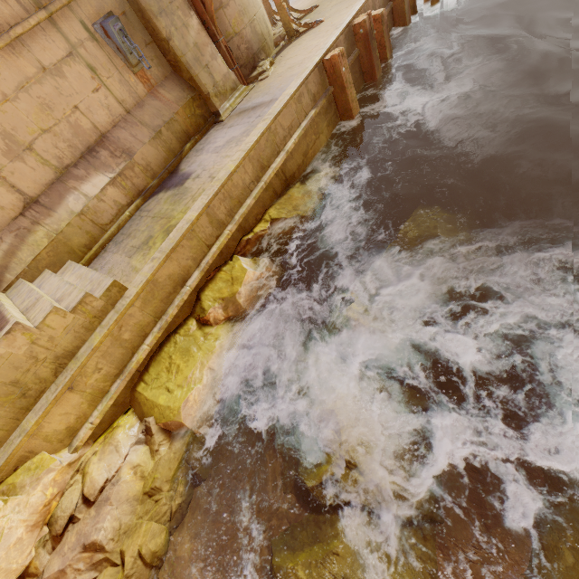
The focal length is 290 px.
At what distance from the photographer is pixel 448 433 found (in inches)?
137

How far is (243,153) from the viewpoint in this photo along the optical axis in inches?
222

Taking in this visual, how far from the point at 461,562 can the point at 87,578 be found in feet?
14.3

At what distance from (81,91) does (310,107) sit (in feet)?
15.8

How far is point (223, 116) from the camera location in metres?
7.37

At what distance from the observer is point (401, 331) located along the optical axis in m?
4.24

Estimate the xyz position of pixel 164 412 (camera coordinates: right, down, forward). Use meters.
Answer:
(-1.95, 1.92, 4.50)

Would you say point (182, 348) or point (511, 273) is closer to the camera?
point (511, 273)

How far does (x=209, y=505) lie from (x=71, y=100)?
7.59 metres

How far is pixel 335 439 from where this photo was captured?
370 centimetres

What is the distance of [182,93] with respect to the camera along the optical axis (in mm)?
7000

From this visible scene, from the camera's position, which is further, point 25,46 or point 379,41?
point 379,41

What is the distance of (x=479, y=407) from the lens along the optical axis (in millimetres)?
3480

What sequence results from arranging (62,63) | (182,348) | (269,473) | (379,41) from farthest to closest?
(379,41), (62,63), (182,348), (269,473)

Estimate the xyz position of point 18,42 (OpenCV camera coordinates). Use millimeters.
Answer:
(-4672, -4267, 4992)

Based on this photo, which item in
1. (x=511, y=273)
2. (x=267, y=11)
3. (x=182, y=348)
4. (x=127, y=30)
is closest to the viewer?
(x=511, y=273)

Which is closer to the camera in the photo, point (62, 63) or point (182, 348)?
point (182, 348)

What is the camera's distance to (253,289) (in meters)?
5.63

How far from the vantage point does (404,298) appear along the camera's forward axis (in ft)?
14.9

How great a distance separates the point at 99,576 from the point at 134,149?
7.29 meters

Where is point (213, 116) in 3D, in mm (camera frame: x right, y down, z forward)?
(-1964, -4505, 7527)

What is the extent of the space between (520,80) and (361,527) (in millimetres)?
9792

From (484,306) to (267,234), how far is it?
4117mm
